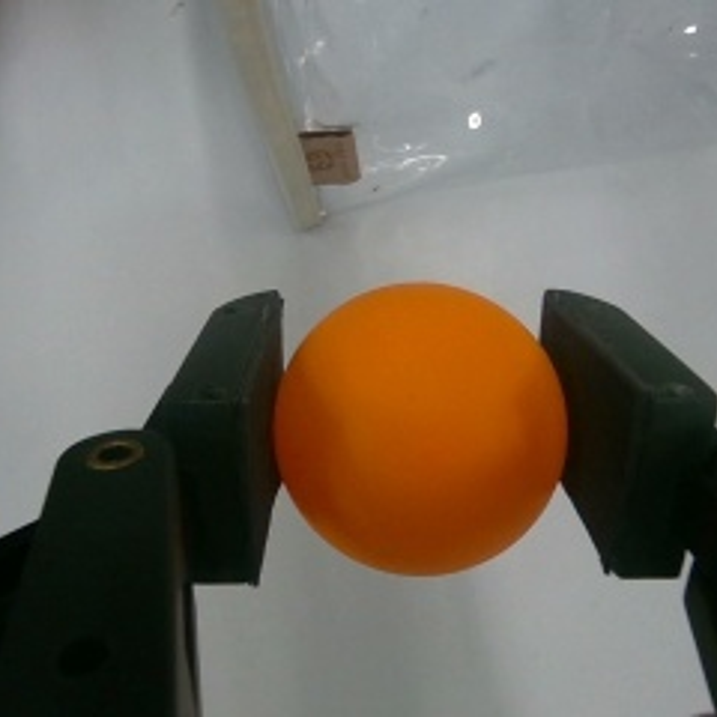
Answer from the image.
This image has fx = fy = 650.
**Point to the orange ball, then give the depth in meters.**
(416, 428), 0.087 m

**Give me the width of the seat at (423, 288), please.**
seat not found

